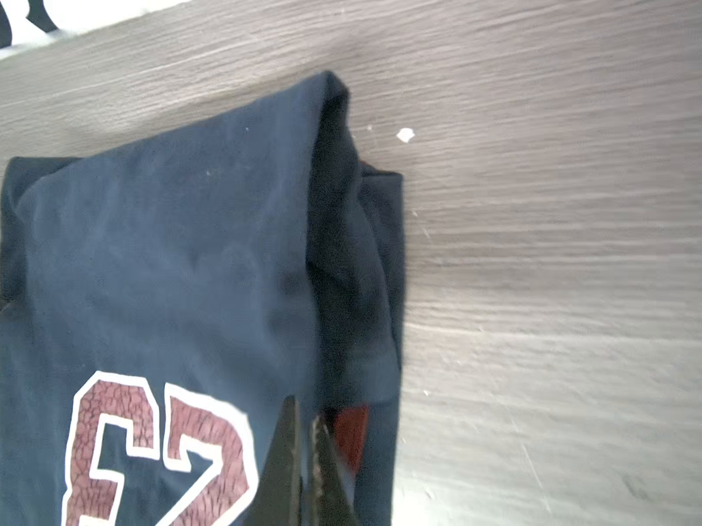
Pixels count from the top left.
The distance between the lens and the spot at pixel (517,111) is 15.2 cm.
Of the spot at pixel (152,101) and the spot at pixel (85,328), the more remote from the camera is the spot at pixel (152,101).
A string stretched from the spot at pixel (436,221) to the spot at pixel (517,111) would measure 6.2 cm.
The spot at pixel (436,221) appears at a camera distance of 15.7 cm.
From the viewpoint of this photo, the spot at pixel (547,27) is 15.2 cm away.
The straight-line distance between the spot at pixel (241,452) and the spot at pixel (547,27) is 23.9 cm.
